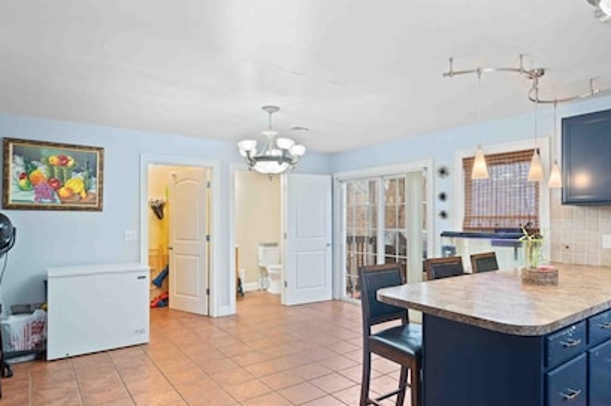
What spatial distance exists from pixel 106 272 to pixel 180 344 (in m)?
1.03

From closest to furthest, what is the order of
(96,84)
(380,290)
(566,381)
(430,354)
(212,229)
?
(566,381)
(430,354)
(380,290)
(96,84)
(212,229)

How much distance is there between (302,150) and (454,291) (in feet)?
7.10

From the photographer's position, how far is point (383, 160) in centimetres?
562

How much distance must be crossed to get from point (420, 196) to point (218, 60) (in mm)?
3214

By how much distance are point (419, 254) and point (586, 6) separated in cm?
352

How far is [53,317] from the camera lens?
3843 mm

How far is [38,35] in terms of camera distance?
2454 millimetres

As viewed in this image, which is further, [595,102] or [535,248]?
[595,102]

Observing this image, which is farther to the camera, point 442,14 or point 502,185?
point 502,185

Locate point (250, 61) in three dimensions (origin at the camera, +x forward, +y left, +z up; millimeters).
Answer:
(2780, 351, 913)

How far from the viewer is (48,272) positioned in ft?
12.9

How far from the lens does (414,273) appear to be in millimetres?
5144

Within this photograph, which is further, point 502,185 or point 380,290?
point 502,185

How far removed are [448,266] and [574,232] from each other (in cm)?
152

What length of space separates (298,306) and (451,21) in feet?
15.0

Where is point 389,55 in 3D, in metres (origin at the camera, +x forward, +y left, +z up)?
(2.65, -0.54, 0.92)

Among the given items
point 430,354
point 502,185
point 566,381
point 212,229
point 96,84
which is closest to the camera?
point 566,381

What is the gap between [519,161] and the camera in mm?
4057

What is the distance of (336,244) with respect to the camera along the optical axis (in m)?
6.41

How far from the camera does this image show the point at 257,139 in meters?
5.34

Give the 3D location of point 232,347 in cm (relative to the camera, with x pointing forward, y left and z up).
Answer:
(411, 73, -147)

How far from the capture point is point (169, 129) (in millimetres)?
4836
